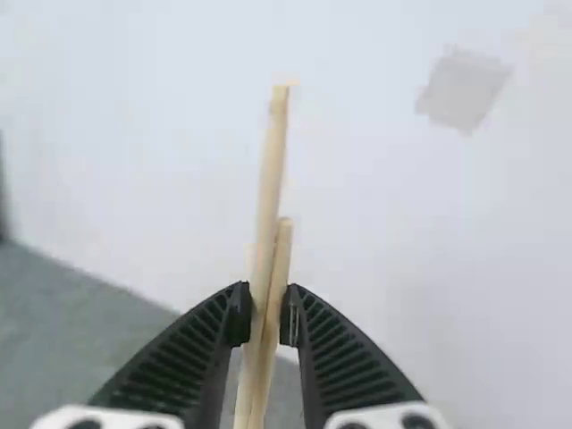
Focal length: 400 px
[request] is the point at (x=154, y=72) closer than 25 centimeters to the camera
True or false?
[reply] False
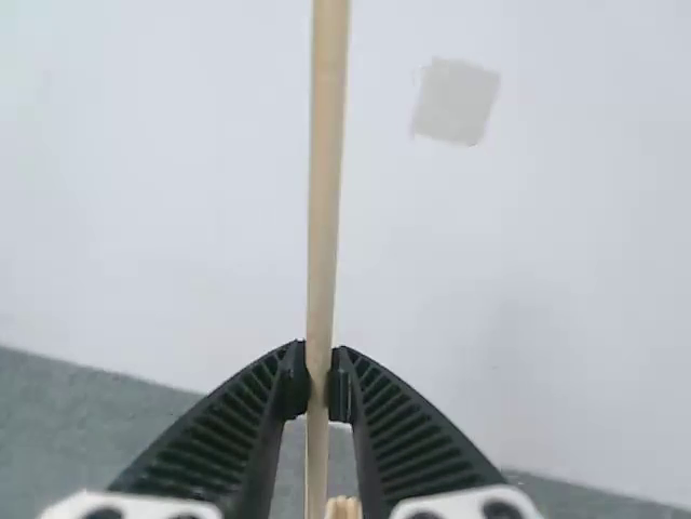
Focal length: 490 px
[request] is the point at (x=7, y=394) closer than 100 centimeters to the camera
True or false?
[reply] True
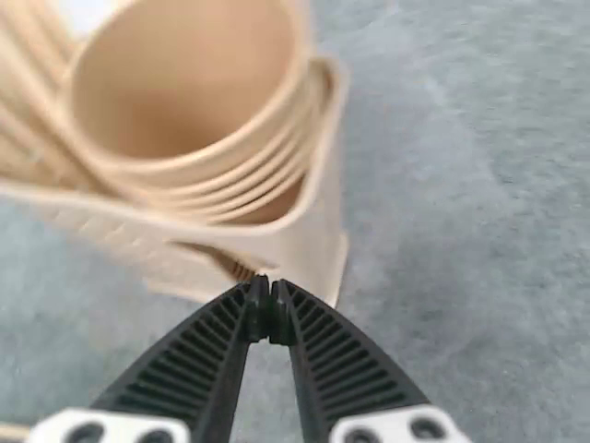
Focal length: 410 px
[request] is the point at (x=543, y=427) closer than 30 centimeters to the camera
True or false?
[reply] True
